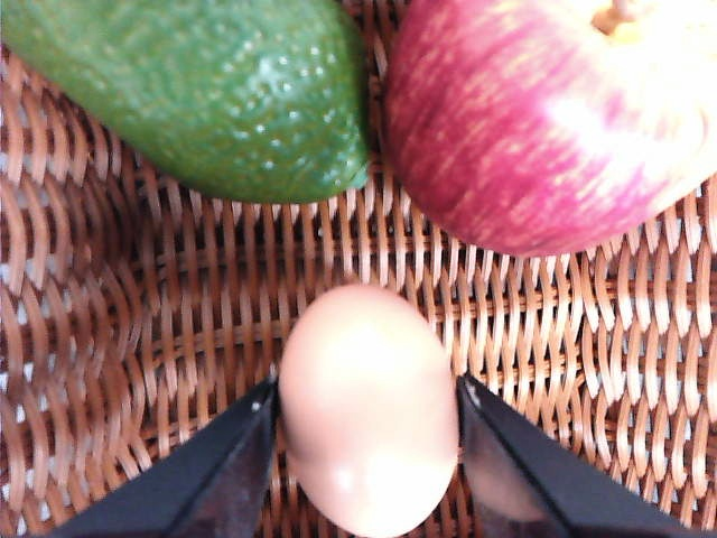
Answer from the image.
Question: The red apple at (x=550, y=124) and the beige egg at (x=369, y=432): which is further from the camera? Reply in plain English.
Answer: Comparing how far the red apple at (x=550, y=124) and the beige egg at (x=369, y=432) are from the camera, the farther is the beige egg.

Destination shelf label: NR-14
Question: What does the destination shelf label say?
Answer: The destination shelf label says NR-14.

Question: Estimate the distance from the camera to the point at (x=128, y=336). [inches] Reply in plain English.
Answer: The distance between the lens and the point at (x=128, y=336) is 5.1 inches.

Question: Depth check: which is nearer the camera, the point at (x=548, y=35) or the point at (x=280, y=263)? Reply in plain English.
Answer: Comparing the point at (x=548, y=35) with the point at (x=280, y=263), the nearer to the camera is the point at (x=548, y=35).

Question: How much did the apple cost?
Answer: I can't tell the apple's price from the photo.

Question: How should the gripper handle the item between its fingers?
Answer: It should hold it gently and avoid squeezing hard, since the shell could crack.

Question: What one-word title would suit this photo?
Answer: Groceries

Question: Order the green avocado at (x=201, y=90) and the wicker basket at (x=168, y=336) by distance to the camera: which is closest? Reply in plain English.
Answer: Of the green avocado at (x=201, y=90) and the wicker basket at (x=168, y=336), the camera is closer to the green avocado.

